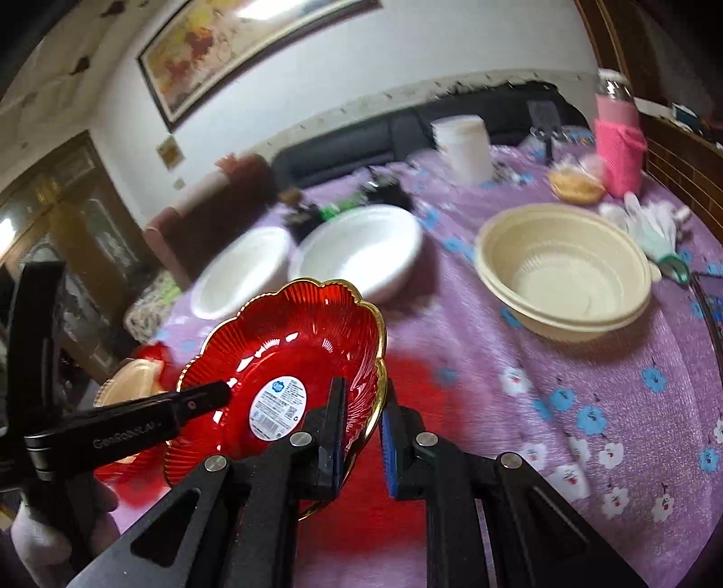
### Of the point at x=269, y=378 and the point at x=444, y=343, which lies nearer to the camera?
(A) the point at x=444, y=343
(B) the point at x=269, y=378
B

### how far away is the point at x=441, y=315 from the point at x=147, y=284
(A) 217.0 cm
(B) 331.4 cm
B

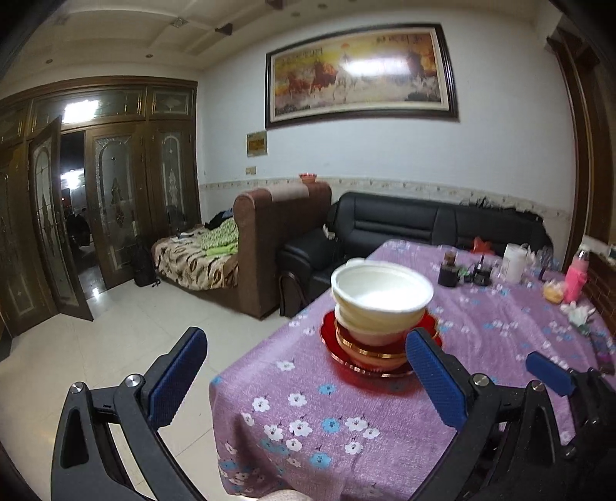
### Of the point at x=456, y=163 and the point at x=141, y=368, which lies nearer to the camera?
(A) the point at x=456, y=163
(B) the point at x=141, y=368
B

### how far away is the point at x=392, y=107 from the point at x=456, y=163
(A) 239.0 cm
(B) 442.7 cm
(C) 69.7 cm
(D) 129.1 cm
C

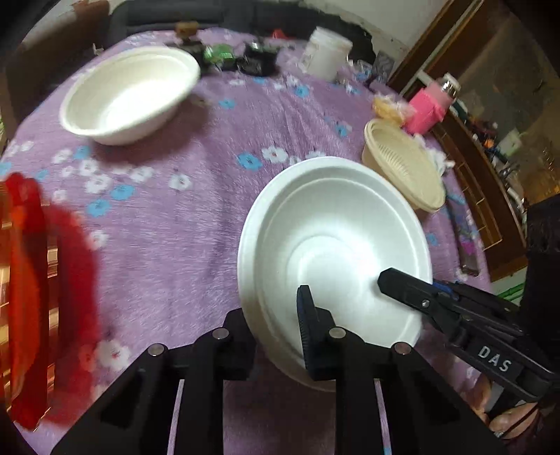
### Of the point at x=152, y=163 and the point at x=97, y=202, which lies nearer to the camera?
(A) the point at x=152, y=163
(B) the point at x=97, y=202
B

### how far away is the point at x=408, y=217 from the point at x=97, y=202
(A) 5.3 cm
(B) 24.3 cm
(C) 11.3 cm
(D) 52.0 cm
B

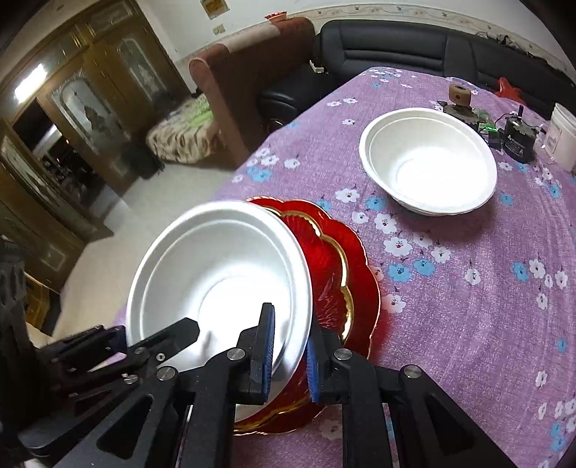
### Of the point at x=110, y=219 and the point at x=283, y=417, which lies nearer to the camera?
(A) the point at x=283, y=417
(B) the point at x=110, y=219
A

### how far away is the point at x=111, y=160 from the point at x=110, y=219
(A) 74.6 cm
(B) 209.9 cm
(C) 105.4 cm
(D) 148.7 cm
A

